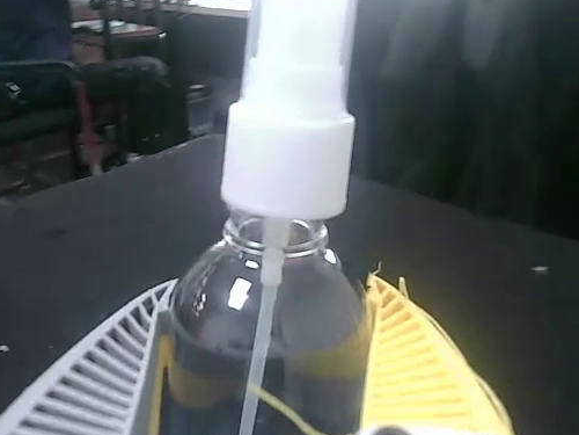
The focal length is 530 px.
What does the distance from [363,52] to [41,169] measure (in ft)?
4.835

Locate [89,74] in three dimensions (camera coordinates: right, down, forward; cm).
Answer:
(-59.6, -42.5, 152.5)

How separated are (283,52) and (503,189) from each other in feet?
1.594

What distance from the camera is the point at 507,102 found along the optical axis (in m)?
0.489

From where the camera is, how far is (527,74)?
47.5 centimetres

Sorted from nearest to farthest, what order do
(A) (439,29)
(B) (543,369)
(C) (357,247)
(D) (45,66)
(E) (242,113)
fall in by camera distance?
(E) (242,113)
(B) (543,369)
(C) (357,247)
(A) (439,29)
(D) (45,66)

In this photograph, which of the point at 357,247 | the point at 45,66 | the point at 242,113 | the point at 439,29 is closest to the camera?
the point at 242,113

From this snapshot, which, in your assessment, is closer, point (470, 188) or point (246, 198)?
point (246, 198)

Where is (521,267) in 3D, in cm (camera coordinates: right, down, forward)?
(15.7, 3.3, 37.3)

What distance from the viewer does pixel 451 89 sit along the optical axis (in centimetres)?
50.9

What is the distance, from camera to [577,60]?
0.459 m

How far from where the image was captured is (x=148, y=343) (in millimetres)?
100

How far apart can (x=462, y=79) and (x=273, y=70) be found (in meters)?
0.453

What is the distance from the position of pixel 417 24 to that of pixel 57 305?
403mm

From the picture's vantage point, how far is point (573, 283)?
14.15 inches

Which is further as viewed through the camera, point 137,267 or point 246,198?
point 137,267

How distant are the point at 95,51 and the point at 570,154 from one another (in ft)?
5.266

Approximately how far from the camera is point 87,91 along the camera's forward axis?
152.7cm

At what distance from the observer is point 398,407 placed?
0.091 metres

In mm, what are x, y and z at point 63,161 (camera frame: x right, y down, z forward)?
(-745, -182, 1687)

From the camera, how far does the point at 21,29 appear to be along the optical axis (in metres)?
1.403

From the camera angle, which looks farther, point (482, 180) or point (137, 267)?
point (482, 180)

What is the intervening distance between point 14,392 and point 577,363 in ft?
0.942
